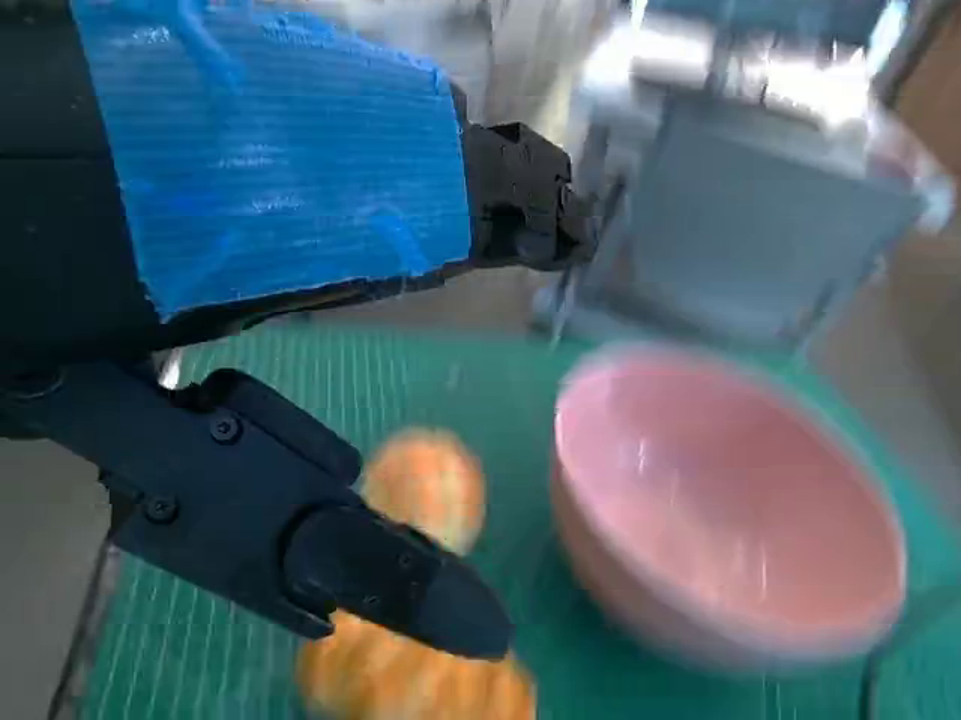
the bowl seen at 723,525 width estimate (cm) ... 19
